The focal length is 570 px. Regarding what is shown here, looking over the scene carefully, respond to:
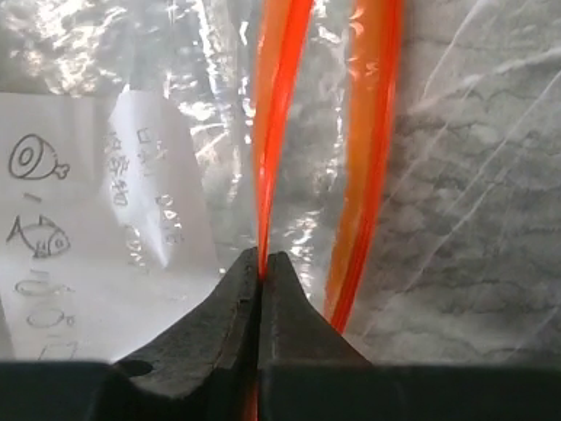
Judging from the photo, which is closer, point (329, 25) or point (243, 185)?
point (329, 25)

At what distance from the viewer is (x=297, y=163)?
0.553ft

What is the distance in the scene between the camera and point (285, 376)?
0.112ft

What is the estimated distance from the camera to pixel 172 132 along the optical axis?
0.589ft

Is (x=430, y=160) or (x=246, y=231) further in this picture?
(x=246, y=231)

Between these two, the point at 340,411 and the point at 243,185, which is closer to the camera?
the point at 340,411

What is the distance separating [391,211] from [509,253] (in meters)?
0.033

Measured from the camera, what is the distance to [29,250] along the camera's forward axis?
204 millimetres

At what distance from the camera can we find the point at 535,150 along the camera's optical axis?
0.468 feet

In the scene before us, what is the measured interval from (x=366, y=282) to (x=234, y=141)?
5.8cm

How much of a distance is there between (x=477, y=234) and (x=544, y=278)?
0.068 feet

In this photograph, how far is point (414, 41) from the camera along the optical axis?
5.71 inches

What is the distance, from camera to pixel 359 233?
0.544 feet

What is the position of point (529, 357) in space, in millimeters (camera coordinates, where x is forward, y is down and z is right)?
(160, 41, 70)

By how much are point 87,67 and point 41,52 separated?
0.019 meters

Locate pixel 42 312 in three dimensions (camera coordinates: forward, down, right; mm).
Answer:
(216, 38, -89)

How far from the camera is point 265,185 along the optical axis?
0.554ft

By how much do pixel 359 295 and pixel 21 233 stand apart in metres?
0.120

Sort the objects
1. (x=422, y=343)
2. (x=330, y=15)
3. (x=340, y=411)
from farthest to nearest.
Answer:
(x=422, y=343), (x=330, y=15), (x=340, y=411)

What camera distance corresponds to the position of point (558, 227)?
0.480ft

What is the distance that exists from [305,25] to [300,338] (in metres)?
0.096

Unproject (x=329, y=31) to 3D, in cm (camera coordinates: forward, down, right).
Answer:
(15.2, -4.8, 1.3)

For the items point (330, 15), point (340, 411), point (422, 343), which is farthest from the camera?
point (422, 343)
